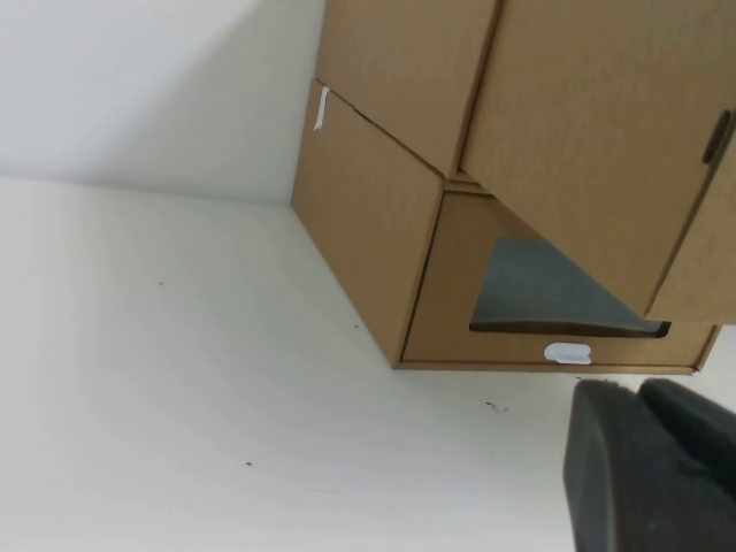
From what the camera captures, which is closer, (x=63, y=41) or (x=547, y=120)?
(x=547, y=120)

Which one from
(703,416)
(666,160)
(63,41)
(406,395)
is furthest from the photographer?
(63,41)

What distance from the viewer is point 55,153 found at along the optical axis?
0.65 m

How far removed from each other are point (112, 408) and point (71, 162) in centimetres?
36.9

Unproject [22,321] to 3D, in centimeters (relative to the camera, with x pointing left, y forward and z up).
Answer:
(20.8, 43.2, -2.2)

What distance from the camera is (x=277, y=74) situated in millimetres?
679

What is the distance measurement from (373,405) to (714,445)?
0.34 meters

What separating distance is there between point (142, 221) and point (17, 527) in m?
0.37

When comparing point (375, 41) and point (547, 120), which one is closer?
point (547, 120)

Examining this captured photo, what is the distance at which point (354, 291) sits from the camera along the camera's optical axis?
554 mm

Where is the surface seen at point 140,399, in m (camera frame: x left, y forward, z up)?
(0.120, 0.382, -0.063)

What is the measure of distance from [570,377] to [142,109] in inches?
17.78

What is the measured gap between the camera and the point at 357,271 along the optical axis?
0.56 metres

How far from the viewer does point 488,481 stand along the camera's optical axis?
37.8 centimetres

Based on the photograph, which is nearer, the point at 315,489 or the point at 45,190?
the point at 315,489

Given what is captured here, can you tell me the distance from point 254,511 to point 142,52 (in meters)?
0.47

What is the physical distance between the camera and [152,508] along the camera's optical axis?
31.1 cm

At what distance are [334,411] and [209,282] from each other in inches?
7.03

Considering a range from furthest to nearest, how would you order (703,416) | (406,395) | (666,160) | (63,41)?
(63,41) → (406,395) → (666,160) → (703,416)

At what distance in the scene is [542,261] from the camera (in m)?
0.50

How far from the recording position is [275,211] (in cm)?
71.5

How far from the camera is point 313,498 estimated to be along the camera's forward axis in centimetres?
33.8

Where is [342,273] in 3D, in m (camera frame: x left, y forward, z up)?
(0.016, 0.586, 0.010)
